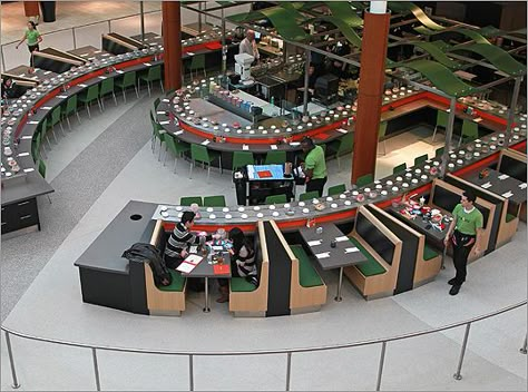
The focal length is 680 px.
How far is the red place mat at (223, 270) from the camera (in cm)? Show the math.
Edge pixels: (213, 269), (230, 268)
True span: about 23.1 cm
Span in the image = sqrt((230 - 213)^2 + (269 - 268)^2) = 17 px
Depth = focal length * true span / span in the image = 680 * 23.1 / 17 = 924.0 cm
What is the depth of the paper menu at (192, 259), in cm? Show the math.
Edge pixels: (182, 262), (203, 257)
True span: about 28.7 cm
Span in the image = sqrt((203 - 182)^2 + (262 - 257)^2) = 22 px
Depth = focal length * true span / span in the image = 680 * 28.7 / 22 = 887.1 cm
